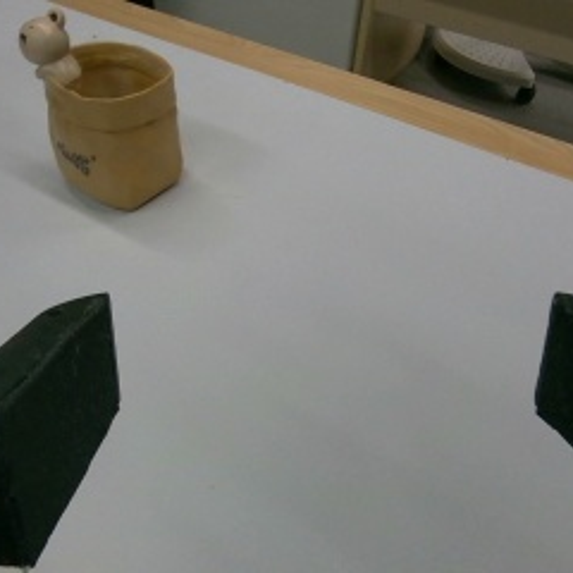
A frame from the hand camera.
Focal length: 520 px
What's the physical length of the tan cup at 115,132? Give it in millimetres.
104
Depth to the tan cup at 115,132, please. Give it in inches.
11.4
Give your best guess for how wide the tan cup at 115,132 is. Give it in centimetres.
7.3
